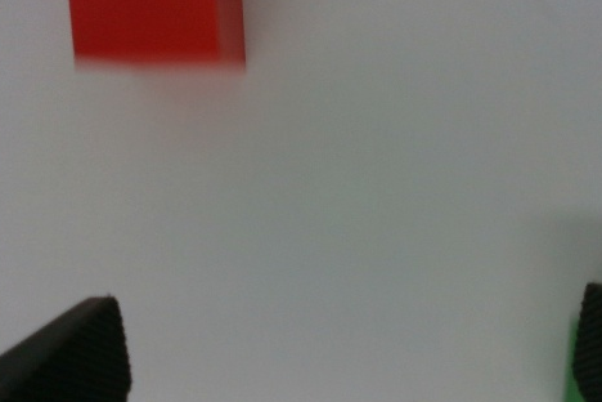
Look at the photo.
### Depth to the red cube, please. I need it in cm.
~18.9 centimeters

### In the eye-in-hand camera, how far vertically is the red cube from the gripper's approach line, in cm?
up 6.3 centimeters

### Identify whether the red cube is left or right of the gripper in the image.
left

